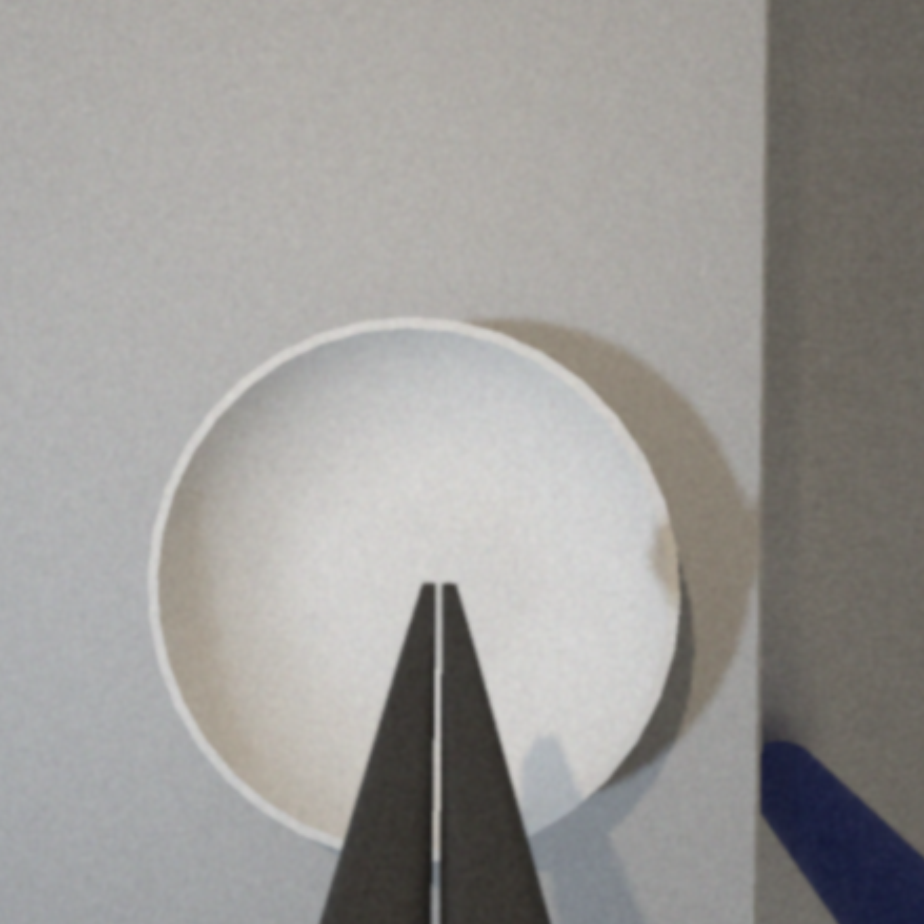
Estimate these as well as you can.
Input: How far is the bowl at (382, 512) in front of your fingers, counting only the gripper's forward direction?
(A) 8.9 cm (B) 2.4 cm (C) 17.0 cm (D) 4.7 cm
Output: (A) 8.9 cm
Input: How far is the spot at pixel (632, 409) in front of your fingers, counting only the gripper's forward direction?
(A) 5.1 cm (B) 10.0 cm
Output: (B) 10.0 cm
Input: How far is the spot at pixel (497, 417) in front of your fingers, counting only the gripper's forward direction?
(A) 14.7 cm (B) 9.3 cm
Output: (B) 9.3 cm
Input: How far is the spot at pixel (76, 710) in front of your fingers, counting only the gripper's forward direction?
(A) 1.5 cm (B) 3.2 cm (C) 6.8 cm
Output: (C) 6.8 cm
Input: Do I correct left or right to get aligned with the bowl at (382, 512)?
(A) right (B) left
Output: (B) left
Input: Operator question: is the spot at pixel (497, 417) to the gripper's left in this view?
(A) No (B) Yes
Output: (A) No
